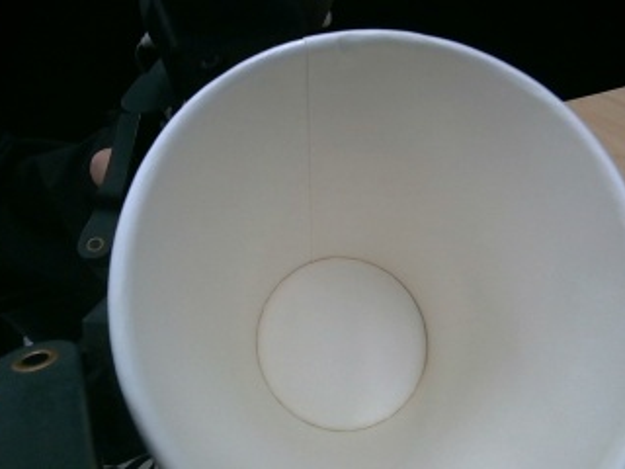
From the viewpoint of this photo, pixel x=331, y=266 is 0.14 m away.
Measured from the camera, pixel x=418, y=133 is 0.09 m away.
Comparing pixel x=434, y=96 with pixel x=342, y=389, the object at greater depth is pixel x=342, y=389.
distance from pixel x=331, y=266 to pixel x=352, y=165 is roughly 0.05 m
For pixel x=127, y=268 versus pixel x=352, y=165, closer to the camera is pixel x=127, y=268.
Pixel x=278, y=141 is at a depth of 0.09 m.
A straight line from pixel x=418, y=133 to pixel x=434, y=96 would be 0.01 m long.
